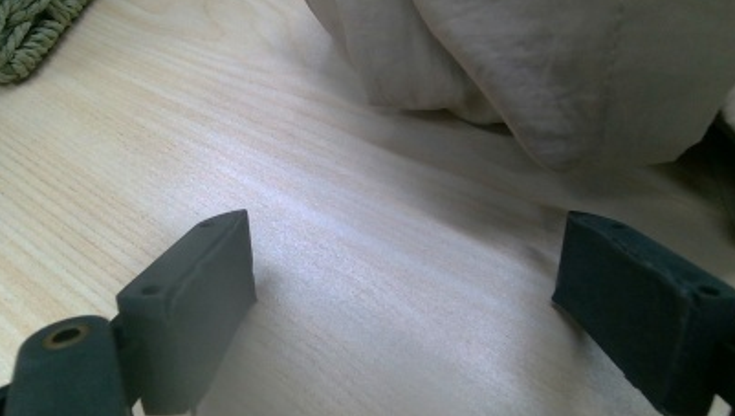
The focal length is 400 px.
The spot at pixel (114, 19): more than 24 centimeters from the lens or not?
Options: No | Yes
No
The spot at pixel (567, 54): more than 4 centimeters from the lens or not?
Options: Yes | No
Yes
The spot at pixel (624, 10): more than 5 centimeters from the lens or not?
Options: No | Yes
Yes
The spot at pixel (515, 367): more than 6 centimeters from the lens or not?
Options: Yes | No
Yes
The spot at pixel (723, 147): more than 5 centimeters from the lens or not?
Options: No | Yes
Yes
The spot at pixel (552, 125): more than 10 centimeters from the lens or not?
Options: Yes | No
No
